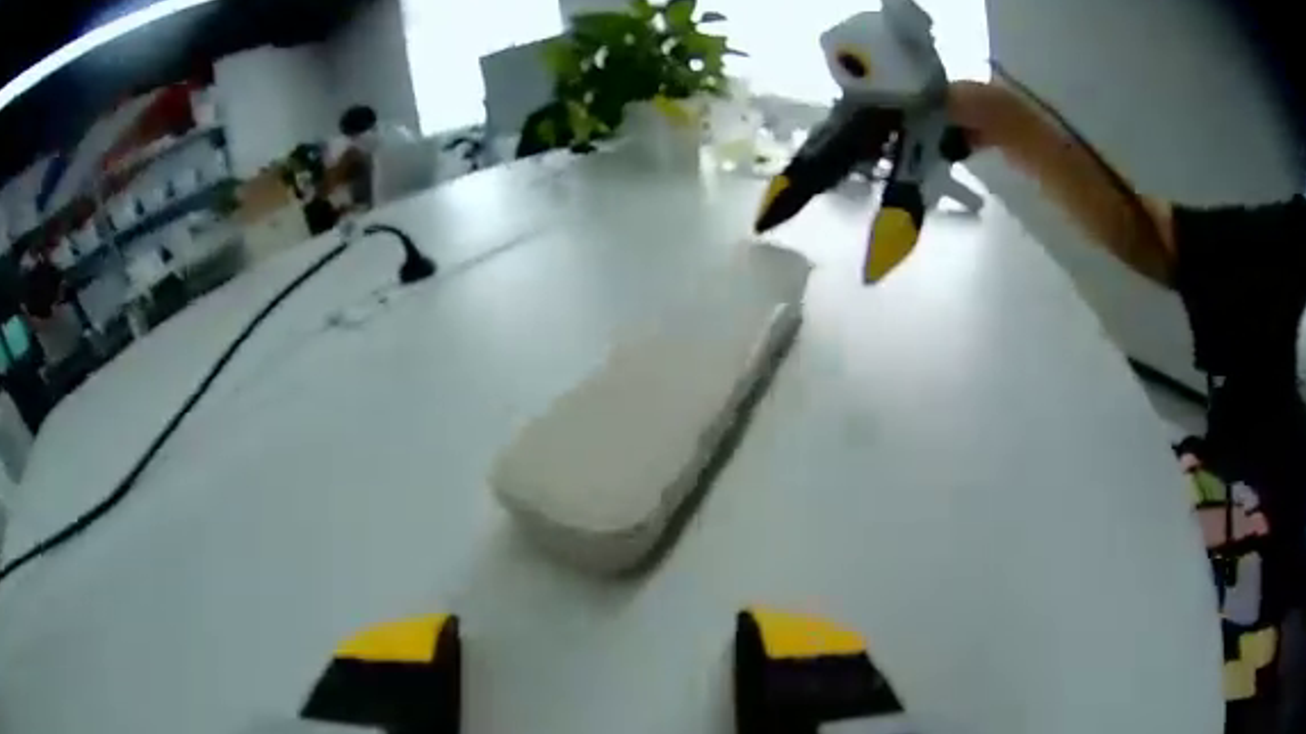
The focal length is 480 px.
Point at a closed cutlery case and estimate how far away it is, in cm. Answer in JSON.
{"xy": [655, 416], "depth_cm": 16.0}
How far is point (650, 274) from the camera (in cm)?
34.6
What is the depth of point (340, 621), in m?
0.133
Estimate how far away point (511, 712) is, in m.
0.108
